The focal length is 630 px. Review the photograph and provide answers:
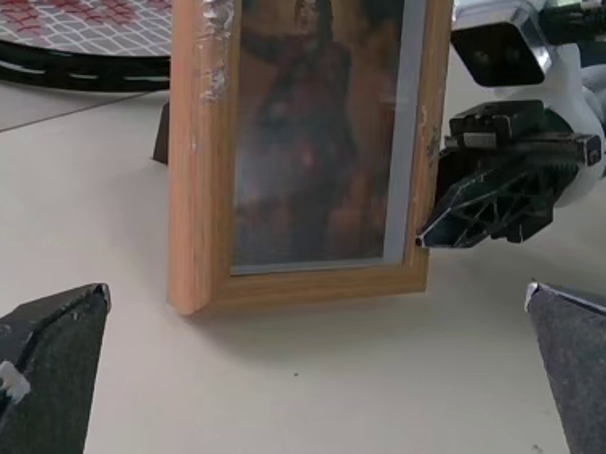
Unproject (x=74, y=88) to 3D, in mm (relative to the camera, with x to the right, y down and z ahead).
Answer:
(-124, -75, 340)

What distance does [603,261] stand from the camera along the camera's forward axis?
0.387 metres

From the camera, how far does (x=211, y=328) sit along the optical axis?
0.248 meters

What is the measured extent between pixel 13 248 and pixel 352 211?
14.0 centimetres

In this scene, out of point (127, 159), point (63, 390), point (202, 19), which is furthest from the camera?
point (127, 159)

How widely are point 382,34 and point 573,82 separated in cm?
10.0

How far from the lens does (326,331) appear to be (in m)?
0.269

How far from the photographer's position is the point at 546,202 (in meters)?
0.300

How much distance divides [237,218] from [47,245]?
0.080 meters

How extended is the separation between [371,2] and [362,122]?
0.049 meters

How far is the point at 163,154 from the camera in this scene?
1.044 ft

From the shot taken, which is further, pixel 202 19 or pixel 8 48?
pixel 8 48

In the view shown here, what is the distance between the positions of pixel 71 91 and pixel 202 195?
0.160 metres

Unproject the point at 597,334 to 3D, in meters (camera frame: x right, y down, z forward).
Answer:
(0.040, 0.015, 0.087)

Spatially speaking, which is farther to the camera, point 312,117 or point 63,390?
point 312,117

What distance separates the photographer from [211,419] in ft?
0.705

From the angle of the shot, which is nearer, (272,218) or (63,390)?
(63,390)

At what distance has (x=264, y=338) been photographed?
25.4 centimetres

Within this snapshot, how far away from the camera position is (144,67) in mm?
353

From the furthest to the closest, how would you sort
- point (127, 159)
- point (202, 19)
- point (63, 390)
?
1. point (127, 159)
2. point (202, 19)
3. point (63, 390)

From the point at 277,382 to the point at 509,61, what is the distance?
183 mm

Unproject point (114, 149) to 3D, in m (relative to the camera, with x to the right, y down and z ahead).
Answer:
(-0.095, -0.039, 0.315)

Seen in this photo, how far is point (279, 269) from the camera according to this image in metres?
0.256
